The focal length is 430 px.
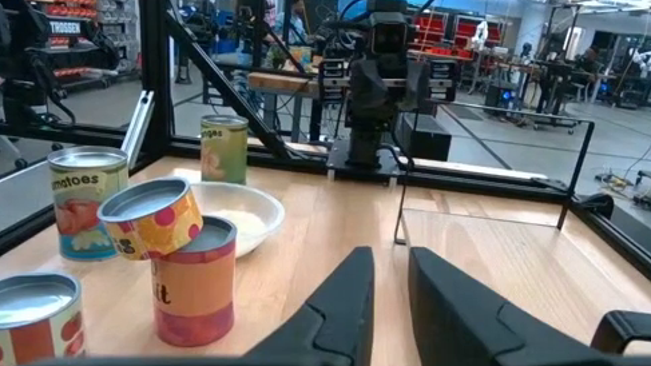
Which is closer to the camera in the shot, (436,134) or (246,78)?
(246,78)

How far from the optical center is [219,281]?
13.01 inches

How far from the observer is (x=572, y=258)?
1.785 feet

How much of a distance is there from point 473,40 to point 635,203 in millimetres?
2202

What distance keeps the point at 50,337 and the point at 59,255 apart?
0.195 meters

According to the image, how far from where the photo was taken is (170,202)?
0.975 feet

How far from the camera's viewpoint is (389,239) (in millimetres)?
545

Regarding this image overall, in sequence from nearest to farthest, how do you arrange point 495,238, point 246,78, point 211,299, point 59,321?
1. point 59,321
2. point 211,299
3. point 495,238
4. point 246,78

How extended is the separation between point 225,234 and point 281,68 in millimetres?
2048

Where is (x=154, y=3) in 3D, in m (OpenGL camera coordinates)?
(-0.262, 0.276, -0.696)

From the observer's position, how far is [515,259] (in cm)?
52.5

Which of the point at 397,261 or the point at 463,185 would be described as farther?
the point at 463,185

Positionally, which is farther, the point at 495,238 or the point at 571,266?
the point at 495,238

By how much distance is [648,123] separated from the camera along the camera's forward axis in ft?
13.973

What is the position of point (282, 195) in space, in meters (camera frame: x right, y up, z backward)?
(-0.063, -0.019, -0.656)

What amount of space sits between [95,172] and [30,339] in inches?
7.22

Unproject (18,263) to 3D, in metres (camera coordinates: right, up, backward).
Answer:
(-0.288, -0.076, -0.422)

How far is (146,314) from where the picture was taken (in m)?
0.369

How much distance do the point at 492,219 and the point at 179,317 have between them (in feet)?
1.572

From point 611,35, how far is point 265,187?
16.018 ft

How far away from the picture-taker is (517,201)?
0.731 m

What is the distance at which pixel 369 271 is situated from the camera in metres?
0.087

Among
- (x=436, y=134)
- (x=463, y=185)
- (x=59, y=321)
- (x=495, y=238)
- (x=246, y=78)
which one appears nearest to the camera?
(x=59, y=321)
